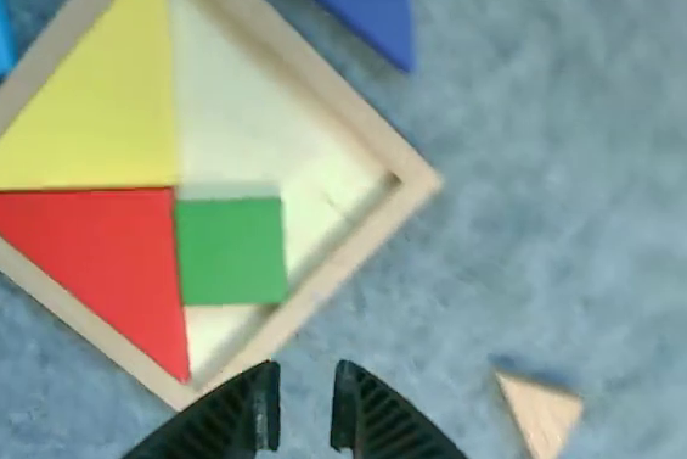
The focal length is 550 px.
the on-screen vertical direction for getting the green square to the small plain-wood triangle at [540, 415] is down
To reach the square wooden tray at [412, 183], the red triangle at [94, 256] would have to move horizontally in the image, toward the right.
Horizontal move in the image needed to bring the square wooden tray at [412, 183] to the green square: left.
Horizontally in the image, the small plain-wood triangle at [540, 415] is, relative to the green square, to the right.
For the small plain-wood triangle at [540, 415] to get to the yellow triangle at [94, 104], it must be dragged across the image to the left.
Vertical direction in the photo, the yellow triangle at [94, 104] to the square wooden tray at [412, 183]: down.
